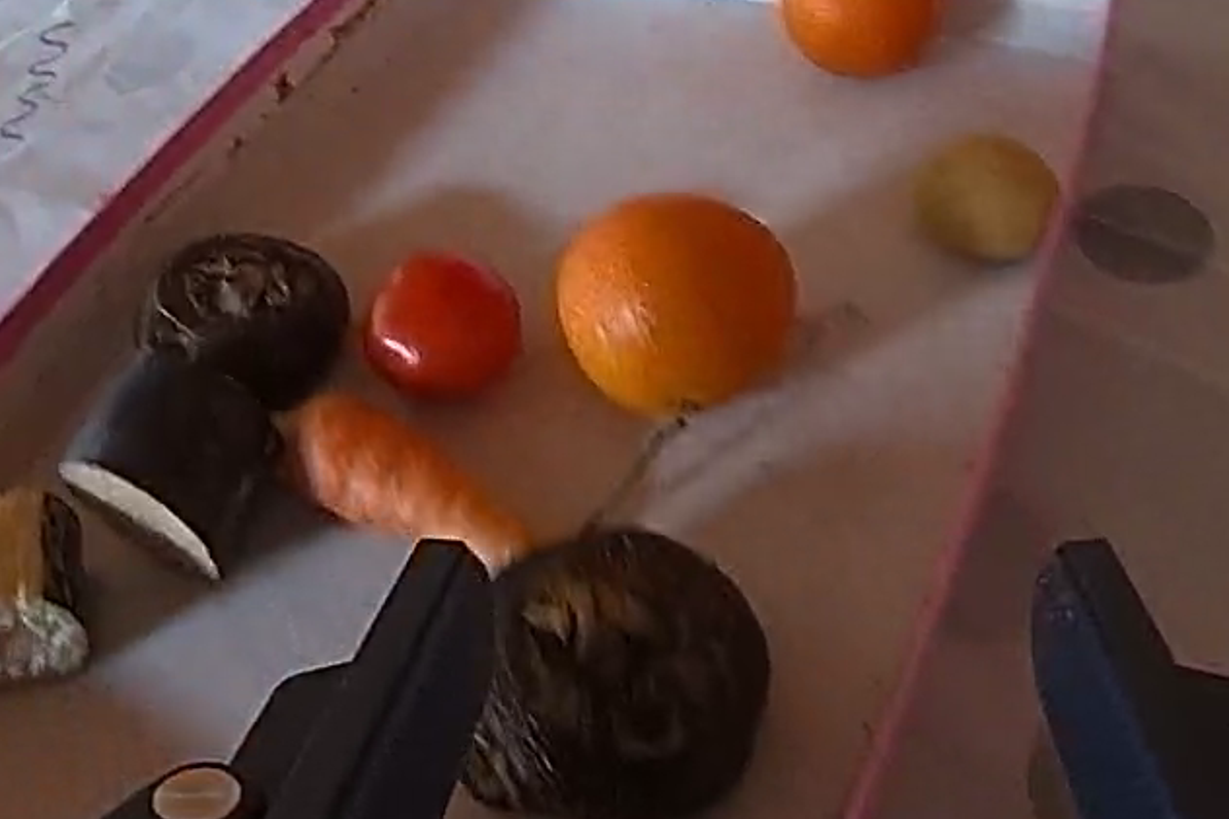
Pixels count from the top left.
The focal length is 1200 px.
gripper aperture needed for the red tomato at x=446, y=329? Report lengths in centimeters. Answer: Around 2.9 cm, I'd say.
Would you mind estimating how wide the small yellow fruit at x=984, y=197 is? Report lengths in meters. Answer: 0.028 m, roughly.
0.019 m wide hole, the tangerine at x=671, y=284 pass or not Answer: no
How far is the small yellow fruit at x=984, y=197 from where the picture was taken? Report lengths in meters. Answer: About 0.231 m.
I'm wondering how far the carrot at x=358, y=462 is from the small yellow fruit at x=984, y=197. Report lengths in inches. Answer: 5.0 in
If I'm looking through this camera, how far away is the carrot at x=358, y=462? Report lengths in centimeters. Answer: Somewhere near 19.5 cm.
